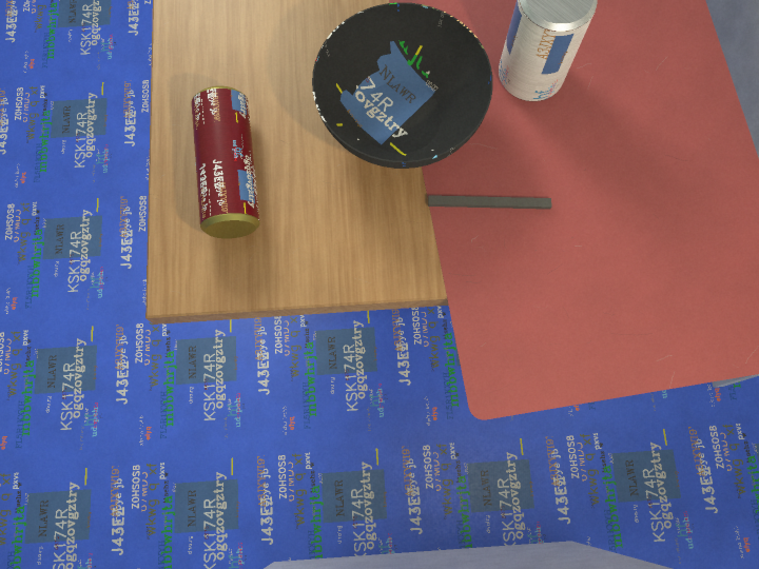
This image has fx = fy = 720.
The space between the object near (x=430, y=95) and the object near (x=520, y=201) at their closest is 3.3 cm.
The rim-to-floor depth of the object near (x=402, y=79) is 6.7 cm.
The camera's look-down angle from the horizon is 74°.
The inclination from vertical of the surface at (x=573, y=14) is 90°.
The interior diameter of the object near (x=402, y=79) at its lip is 15.8 cm.
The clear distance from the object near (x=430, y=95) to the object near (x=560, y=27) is 2.7 cm.
